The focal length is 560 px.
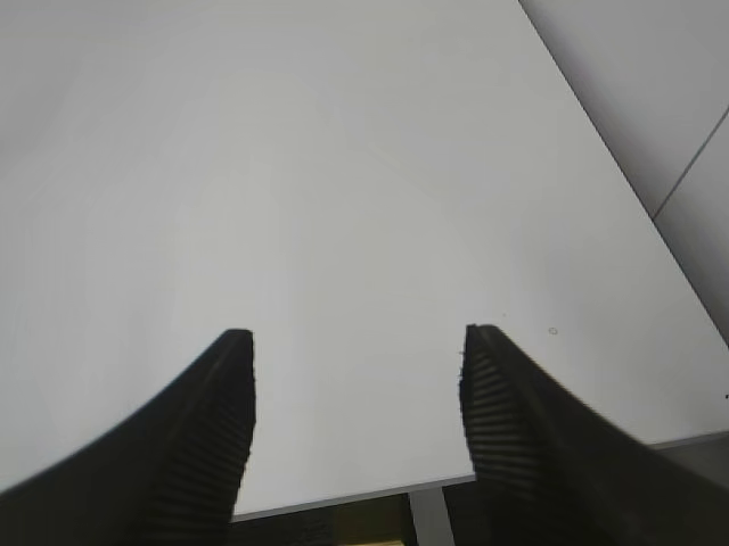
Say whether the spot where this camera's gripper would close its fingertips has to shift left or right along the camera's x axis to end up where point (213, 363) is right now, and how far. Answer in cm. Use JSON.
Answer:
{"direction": "left", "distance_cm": 2.6}

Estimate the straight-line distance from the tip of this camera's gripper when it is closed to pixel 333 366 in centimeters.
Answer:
25.2

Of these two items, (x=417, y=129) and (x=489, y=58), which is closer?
(x=417, y=129)

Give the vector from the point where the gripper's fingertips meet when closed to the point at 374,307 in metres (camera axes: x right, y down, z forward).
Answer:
(0.006, 0.014, 0.273)

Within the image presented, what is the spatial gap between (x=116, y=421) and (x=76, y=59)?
1.216 ft

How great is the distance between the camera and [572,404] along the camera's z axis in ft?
0.29

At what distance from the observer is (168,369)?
362mm

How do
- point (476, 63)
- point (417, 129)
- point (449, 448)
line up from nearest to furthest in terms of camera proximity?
point (449, 448), point (417, 129), point (476, 63)

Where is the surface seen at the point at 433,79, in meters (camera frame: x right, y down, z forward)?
(0.064, -0.167, 0.541)

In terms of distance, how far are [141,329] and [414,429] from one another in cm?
19.2

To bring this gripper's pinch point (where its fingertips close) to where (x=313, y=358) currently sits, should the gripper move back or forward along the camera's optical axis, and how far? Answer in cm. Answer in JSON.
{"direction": "forward", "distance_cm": 24.9}

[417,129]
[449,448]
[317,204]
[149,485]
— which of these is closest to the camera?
[149,485]

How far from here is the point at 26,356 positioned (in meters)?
0.36

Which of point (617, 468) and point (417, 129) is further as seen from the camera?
point (417, 129)

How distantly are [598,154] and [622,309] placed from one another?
15.6cm

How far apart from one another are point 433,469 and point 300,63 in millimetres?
395

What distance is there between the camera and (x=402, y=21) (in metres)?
0.59

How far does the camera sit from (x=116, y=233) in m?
0.42

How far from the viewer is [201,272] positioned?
1.330 ft

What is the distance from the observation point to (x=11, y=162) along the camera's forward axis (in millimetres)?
459

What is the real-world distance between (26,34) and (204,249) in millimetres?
337

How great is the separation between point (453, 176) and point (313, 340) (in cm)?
18.8

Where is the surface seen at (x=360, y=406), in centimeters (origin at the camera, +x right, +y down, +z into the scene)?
(-0.4, 9.8, 35.3)

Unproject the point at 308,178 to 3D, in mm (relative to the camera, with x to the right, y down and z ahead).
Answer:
(-49, -61, 462)

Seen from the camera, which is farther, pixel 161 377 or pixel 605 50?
pixel 605 50

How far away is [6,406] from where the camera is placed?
1.127 ft

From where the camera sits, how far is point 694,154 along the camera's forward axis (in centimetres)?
43.1
